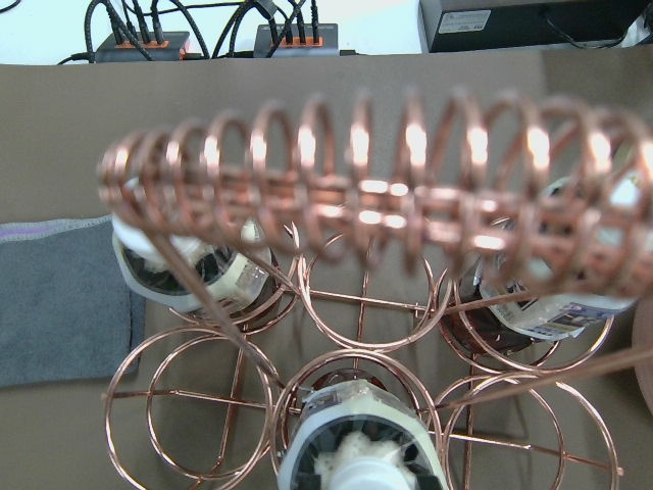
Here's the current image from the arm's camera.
camera to the point at (372, 114) distance pls
Round it. Write numbers in words. Forty-one centimetres
Please tell me the depth of the point at (324, 412) as seen from the camera. Round it. Write numbers in words. Nineteen centimetres
Straight-line distance, the point at (324, 412) to the point at (639, 120)? Round it. Write numbers in words. Thirty-nine centimetres
need distance the point at (13, 395) to the point at (129, 173)
Round it. Write numbers in words. Thirty-six centimetres
Report the point-to-point distance between the point at (81, 395) and the point at (267, 202). Round it. Write numbers in words. Thirty-four centimetres
Is it the case that the point at (13, 395) is closer to the camera than the point at (267, 202)? Reply YES or NO. NO
Which of these two is further from the camera: the point at (129, 173), the point at (639, 120)? The point at (639, 120)
